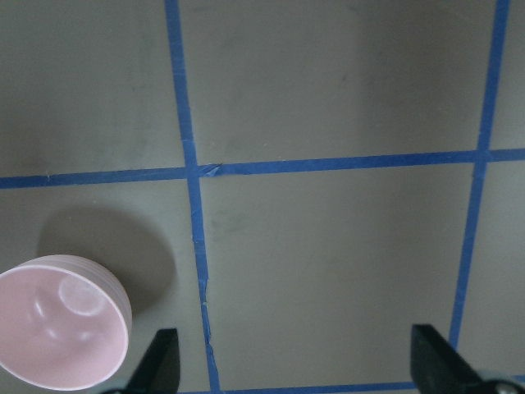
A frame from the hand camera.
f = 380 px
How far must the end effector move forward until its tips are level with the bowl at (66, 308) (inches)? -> I'd say 7 inches.
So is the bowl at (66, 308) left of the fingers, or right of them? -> Left for the bowl at (66, 308).
